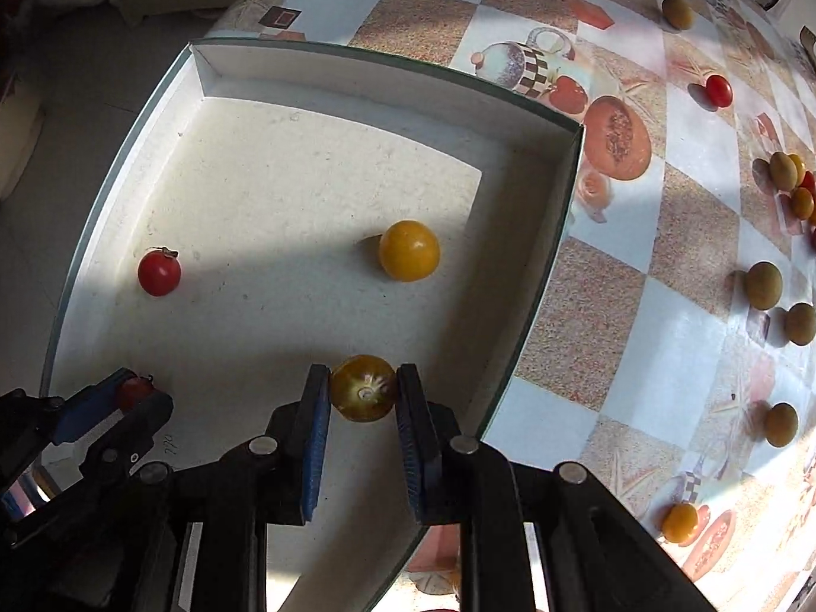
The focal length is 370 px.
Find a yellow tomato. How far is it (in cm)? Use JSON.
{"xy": [409, 251], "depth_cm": 13.2}
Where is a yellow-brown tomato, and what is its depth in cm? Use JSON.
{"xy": [362, 388], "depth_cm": 10.8}
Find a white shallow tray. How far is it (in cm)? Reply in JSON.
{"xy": [228, 64], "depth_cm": 17.5}
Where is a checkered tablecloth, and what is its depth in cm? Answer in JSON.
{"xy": [429, 16], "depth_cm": 17.4}
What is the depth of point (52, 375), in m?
0.154
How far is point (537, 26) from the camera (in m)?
0.159
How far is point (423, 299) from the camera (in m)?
0.147
